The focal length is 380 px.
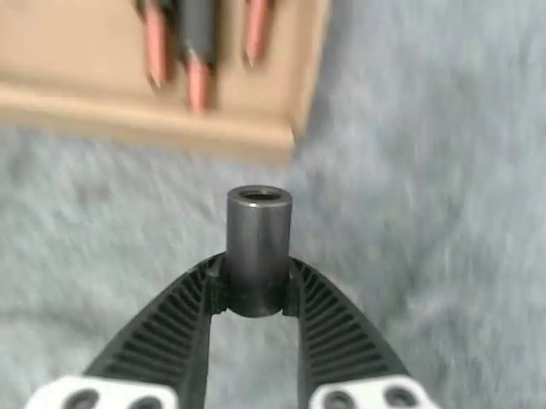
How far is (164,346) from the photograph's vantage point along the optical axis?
0.285ft

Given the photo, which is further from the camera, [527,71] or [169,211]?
[527,71]

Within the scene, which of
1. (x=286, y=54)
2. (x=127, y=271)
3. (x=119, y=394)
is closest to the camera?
(x=119, y=394)

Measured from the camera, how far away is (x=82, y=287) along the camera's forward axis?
16.0 cm

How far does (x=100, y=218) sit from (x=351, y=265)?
11.1 centimetres

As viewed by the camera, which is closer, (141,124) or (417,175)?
(141,124)

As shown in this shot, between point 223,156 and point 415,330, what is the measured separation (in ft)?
0.371

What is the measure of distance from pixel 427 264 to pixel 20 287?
0.567 ft

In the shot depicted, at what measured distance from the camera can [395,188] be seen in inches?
6.99

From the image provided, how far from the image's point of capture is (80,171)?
0.554 ft

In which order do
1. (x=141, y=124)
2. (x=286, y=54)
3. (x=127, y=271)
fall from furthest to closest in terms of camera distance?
(x=286, y=54) → (x=127, y=271) → (x=141, y=124)

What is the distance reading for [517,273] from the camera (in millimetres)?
174

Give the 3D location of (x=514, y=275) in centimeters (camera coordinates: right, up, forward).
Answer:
(10.5, -3.2, 17.4)

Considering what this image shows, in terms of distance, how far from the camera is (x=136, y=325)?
92 mm

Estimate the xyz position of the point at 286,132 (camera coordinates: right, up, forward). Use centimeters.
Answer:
(0.2, 2.6, 13.9)

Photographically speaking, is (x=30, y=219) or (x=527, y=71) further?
(x=527, y=71)

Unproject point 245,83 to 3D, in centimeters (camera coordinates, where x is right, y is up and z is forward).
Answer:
(-1.7, 5.7, 18.1)

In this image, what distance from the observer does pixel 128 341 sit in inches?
3.41

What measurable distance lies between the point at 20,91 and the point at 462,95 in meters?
0.188

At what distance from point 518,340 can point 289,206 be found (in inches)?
5.09

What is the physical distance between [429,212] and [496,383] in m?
0.078

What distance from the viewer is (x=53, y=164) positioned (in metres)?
0.168

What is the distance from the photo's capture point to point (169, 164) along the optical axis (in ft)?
0.564
